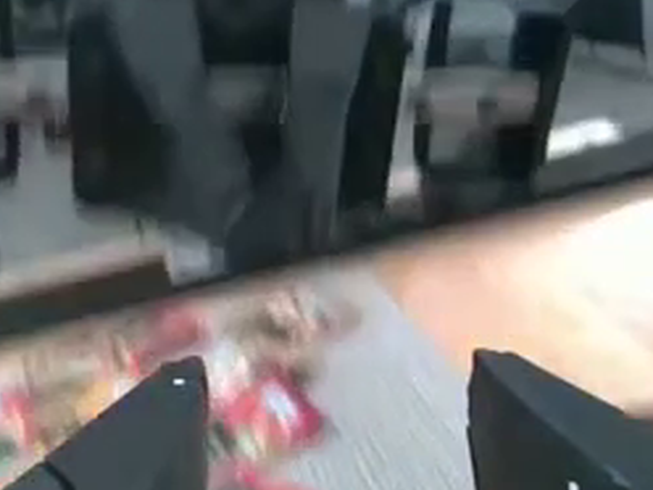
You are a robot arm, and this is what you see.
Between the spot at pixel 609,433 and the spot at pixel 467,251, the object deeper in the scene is the spot at pixel 467,251.
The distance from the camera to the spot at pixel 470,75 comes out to 9.5 in.
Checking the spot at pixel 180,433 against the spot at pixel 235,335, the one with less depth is the spot at pixel 180,433.
